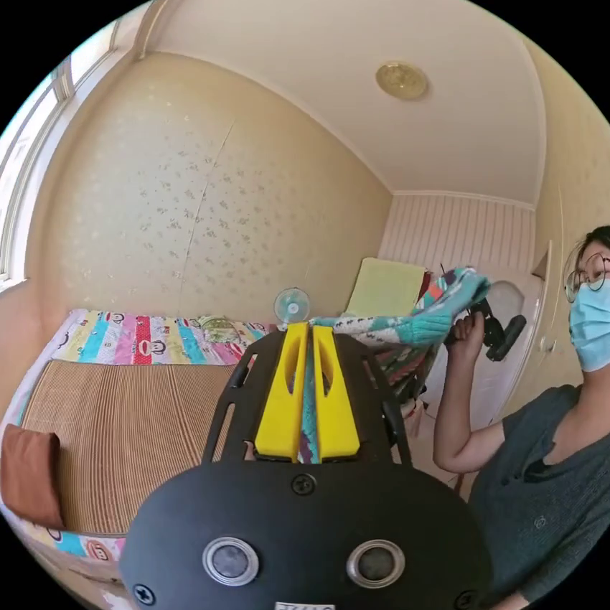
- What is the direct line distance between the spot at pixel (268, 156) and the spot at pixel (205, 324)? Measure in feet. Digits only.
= 6.2
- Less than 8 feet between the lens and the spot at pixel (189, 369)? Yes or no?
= yes
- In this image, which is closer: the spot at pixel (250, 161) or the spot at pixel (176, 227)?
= spot at pixel (176, 227)
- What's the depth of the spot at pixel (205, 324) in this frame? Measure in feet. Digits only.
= 5.7
